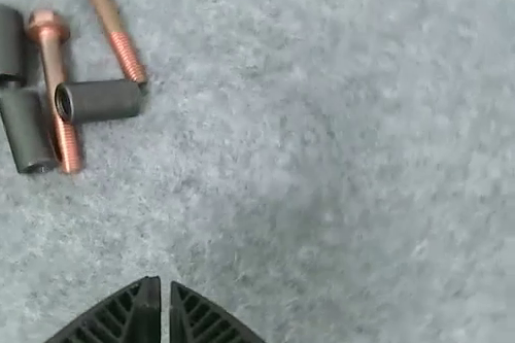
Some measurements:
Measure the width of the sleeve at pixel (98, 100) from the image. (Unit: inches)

0.7 inches

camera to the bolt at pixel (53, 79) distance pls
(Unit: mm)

213 millimeters

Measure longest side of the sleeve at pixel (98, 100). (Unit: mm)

39 millimeters

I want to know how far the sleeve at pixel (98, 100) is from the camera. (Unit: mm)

203 millimeters

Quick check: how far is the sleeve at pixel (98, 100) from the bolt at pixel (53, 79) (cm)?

2.7 centimeters

